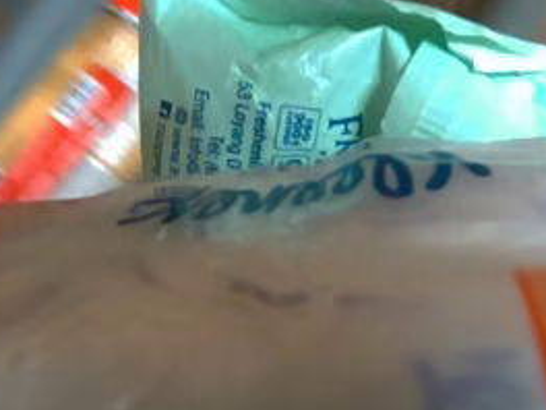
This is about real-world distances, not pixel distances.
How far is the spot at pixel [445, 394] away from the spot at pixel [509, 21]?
170 millimetres.

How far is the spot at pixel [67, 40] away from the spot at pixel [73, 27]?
10 millimetres.

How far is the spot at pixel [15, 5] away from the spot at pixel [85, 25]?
43 millimetres.

